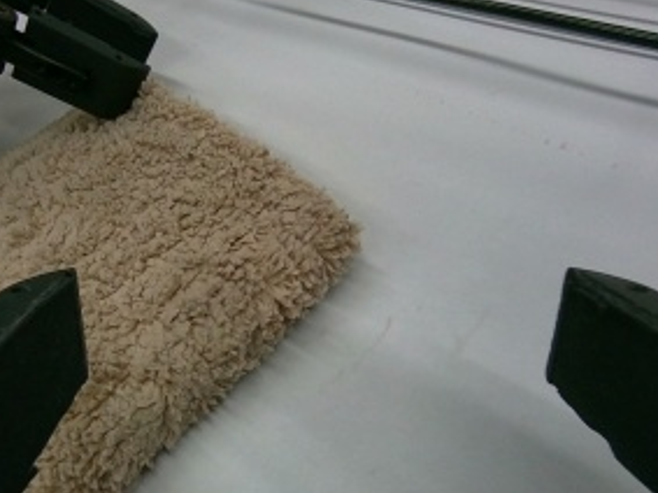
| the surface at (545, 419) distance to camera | 0.124 m |
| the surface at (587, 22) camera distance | 0.196 m |
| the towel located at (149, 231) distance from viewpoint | 0.147 m |
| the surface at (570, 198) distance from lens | 0.158 m |
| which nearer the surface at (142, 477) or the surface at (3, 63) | The surface at (142, 477) |
